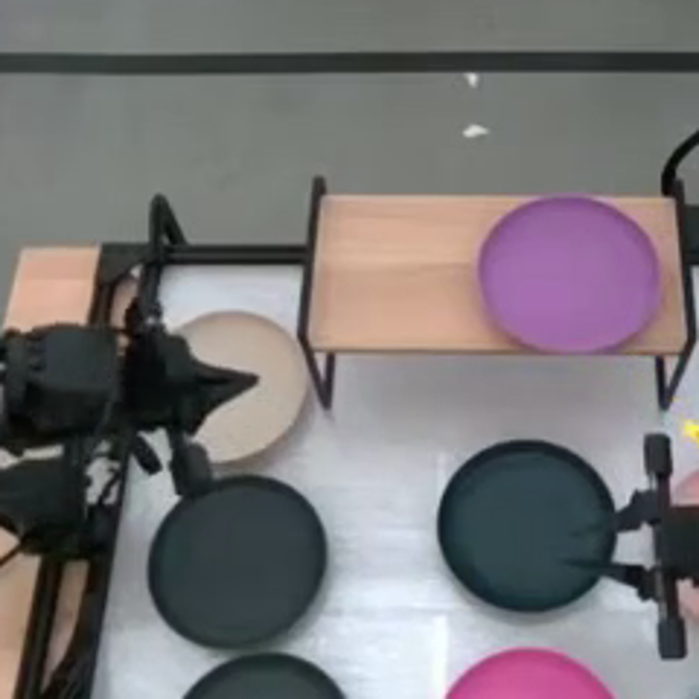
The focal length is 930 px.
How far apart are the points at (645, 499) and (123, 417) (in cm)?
43.3
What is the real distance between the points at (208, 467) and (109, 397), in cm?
9.8
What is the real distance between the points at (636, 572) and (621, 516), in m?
0.047
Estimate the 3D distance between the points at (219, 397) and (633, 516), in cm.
37.8
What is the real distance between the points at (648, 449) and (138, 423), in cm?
42.7
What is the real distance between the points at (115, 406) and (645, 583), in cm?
45.1
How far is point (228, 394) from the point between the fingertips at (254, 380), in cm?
3.9
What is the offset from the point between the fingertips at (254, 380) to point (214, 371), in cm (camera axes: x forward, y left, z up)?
-3.4, 2.9, 0.8
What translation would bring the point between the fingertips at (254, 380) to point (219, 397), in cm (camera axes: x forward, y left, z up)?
-4.1, 2.2, -1.6
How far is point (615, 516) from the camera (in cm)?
75.7
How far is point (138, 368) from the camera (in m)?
0.760
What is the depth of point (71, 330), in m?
0.690
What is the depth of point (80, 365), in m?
0.683
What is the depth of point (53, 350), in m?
0.679
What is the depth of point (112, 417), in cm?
76.0
